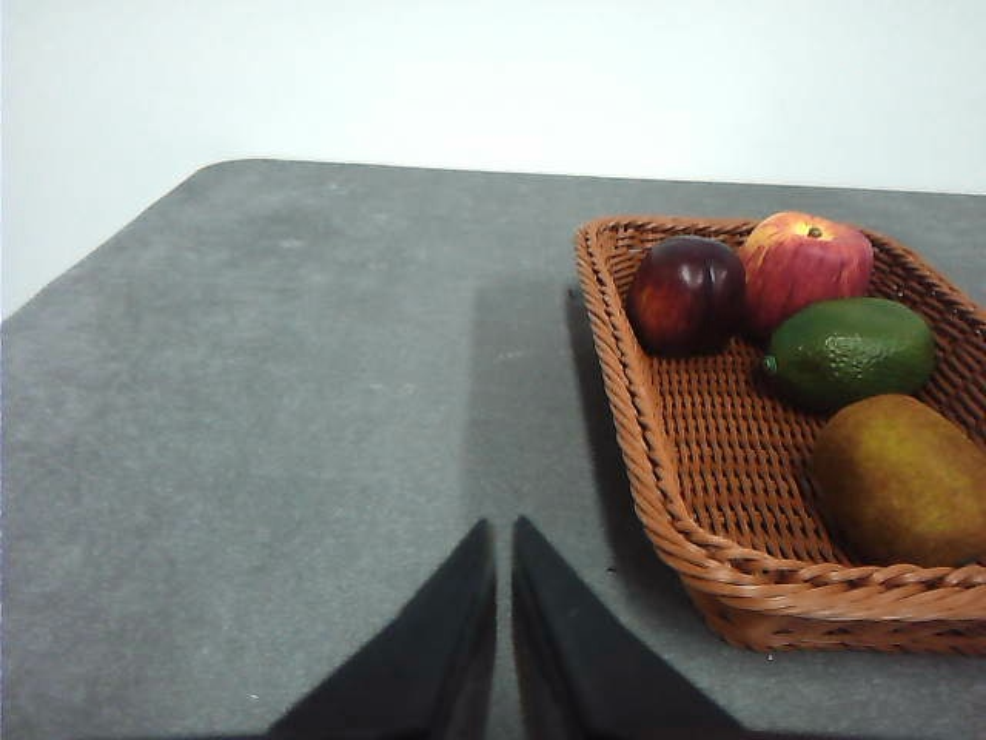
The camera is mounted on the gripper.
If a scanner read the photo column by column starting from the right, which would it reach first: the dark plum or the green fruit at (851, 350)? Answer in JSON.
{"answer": "the green fruit"}
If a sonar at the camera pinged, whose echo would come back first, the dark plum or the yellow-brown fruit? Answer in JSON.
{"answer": "the yellow-brown fruit"}
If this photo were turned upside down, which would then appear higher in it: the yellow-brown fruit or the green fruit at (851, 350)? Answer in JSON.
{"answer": "the yellow-brown fruit"}
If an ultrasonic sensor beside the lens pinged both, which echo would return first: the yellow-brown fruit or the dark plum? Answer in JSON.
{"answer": "the yellow-brown fruit"}
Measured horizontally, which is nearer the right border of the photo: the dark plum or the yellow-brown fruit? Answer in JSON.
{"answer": "the yellow-brown fruit"}
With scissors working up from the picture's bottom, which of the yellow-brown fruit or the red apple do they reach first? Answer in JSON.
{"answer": "the yellow-brown fruit"}
